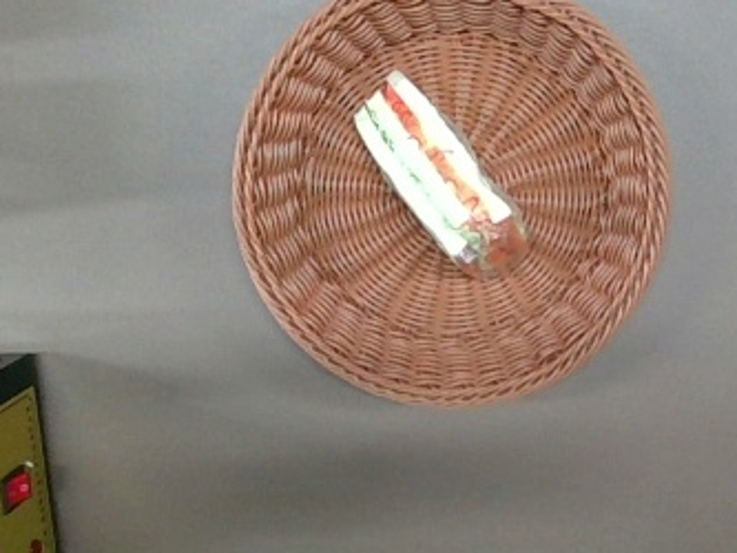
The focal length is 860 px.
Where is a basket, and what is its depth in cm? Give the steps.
Pixel: (527, 71)
Endpoints: (235, 185), (667, 185)
Apparent size = 667 − 235 = 432 px
True size ≈ 28.9 cm
Distance = focal length × true size / apparent size = 860 × 28.9 / 432 = 57.5 cm
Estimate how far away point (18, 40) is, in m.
0.589
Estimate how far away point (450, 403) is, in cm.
61.4
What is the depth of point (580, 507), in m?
0.690
